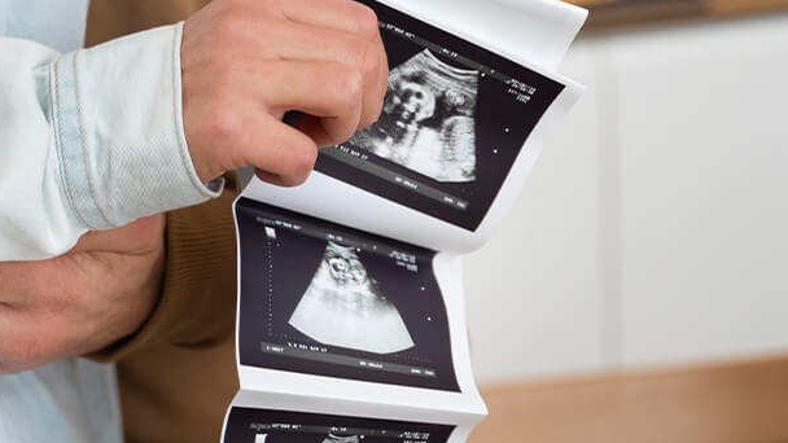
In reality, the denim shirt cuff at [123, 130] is 0.060 metres wide.
